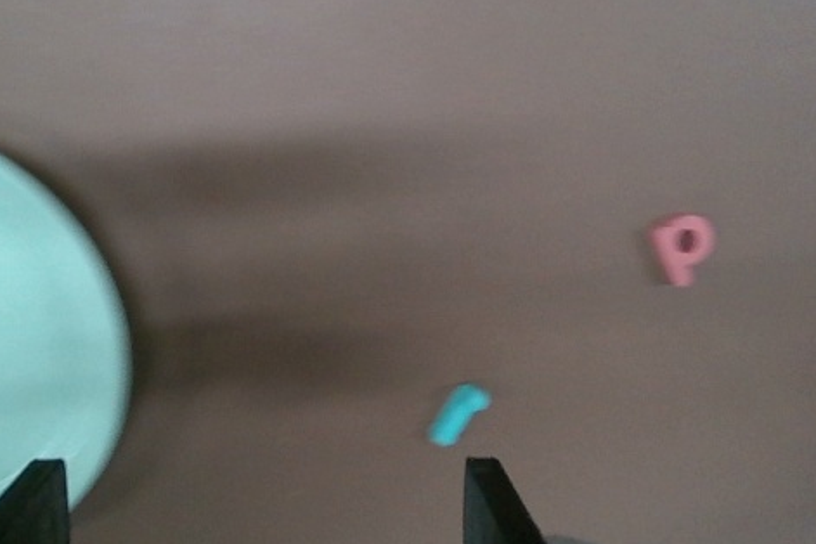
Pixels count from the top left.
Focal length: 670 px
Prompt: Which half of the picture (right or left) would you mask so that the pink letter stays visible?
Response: Left

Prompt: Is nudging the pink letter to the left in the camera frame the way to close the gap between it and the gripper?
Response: Yes

